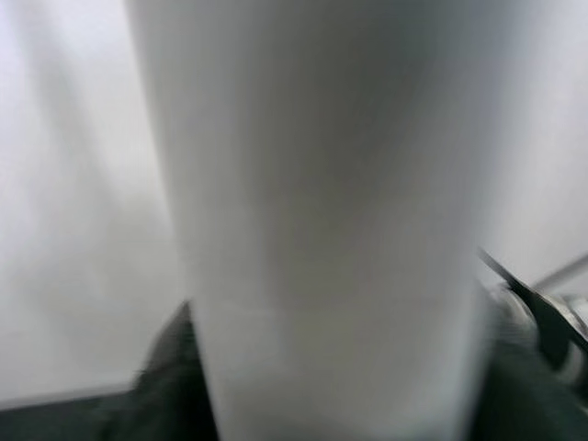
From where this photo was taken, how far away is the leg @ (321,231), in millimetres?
65 mm
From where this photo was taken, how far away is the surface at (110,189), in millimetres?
401 mm
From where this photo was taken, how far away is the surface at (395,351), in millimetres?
61 mm
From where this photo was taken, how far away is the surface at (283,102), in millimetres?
68 mm
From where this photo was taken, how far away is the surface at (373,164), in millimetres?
72 mm
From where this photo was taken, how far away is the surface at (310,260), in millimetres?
64 mm
